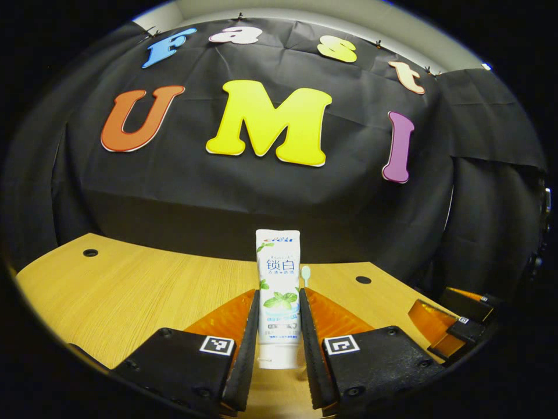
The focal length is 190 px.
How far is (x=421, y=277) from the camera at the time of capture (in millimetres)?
622

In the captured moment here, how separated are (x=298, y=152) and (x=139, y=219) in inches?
19.82

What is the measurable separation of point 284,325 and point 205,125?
52.8 cm

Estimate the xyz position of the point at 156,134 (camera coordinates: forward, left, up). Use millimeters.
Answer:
(401, 347, 243)

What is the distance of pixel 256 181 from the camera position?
484 millimetres

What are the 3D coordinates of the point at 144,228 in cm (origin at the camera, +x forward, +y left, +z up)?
(43.2, 38.8, -5.8)

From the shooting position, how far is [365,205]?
21.45 inches

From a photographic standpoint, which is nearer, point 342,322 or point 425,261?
point 342,322

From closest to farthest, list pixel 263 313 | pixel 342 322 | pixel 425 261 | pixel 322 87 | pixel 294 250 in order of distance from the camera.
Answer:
pixel 342 322 < pixel 263 313 < pixel 294 250 < pixel 322 87 < pixel 425 261

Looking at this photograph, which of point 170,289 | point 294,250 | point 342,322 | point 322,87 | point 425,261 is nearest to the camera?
point 342,322

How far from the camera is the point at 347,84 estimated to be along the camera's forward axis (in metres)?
0.493

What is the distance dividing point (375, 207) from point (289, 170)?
311 mm

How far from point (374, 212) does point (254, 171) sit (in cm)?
40.2

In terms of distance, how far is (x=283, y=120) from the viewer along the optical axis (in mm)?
476

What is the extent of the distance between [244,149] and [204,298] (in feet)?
1.376

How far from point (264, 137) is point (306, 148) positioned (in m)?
0.122

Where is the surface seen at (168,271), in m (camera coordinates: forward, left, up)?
(0.373, 0.272, -0.169)

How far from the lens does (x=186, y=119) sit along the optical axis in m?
0.420

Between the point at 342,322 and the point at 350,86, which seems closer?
the point at 342,322

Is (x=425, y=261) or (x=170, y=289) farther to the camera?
(x=425, y=261)

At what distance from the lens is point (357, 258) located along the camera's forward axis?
59.7cm

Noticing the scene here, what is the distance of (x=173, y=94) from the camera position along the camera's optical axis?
39.5cm

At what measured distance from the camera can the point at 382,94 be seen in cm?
50.7
